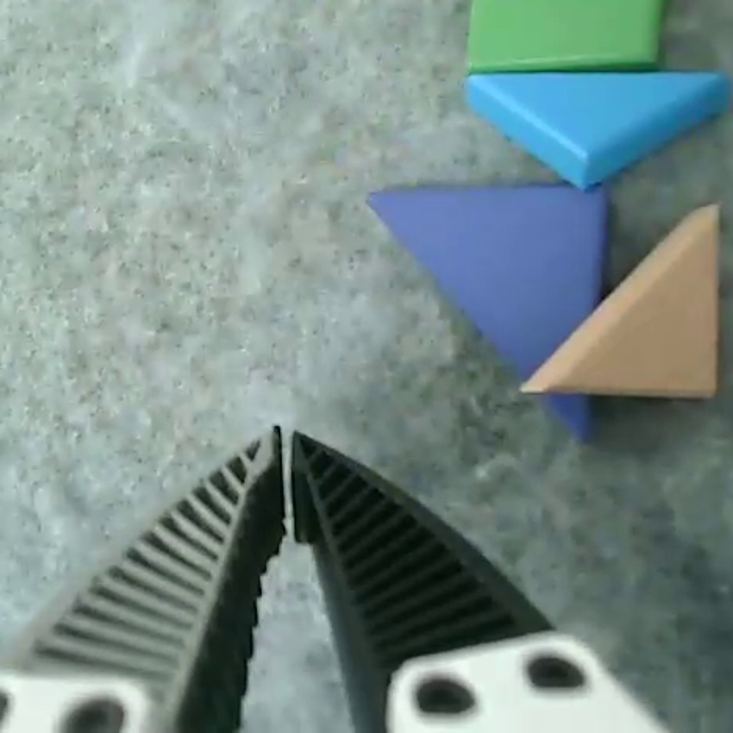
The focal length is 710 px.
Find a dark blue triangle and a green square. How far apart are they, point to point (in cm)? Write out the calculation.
Dark blue triangle: at (508, 262), depth ≈ 12.7 cm
Green square: at (564, 21), depth ≈ 12.4 cm
Difference across the image ≈ 4.2 cm
Depth difference = 12.7 − 12.4 = 0.3 cm
Total distance = √(difference across the image² + depth difference²) = √(4.2² + 0.3²) = 4.2 cm
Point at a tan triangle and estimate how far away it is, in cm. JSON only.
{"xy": [652, 328], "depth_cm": 11.4}
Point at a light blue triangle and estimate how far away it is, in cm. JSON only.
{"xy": [597, 116], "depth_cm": 12.1}
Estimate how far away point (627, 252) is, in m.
0.13
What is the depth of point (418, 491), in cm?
13.4
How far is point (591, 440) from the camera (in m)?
0.13
